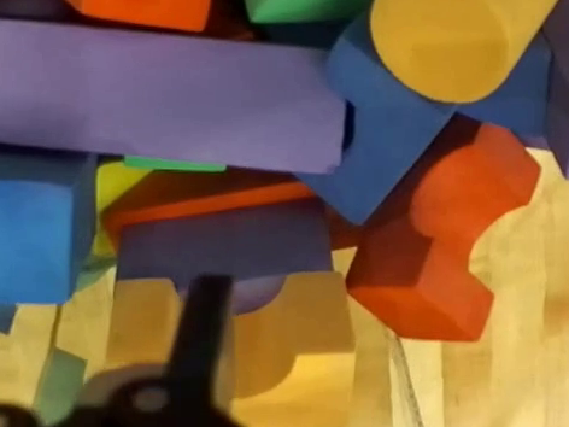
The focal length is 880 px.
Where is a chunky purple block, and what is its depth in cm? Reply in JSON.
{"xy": [23, 83], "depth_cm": 27.4}
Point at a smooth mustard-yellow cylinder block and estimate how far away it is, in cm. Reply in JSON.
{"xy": [463, 7], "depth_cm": 21.9}
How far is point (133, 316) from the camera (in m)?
0.285
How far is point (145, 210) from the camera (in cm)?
32.7
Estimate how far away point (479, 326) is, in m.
0.306
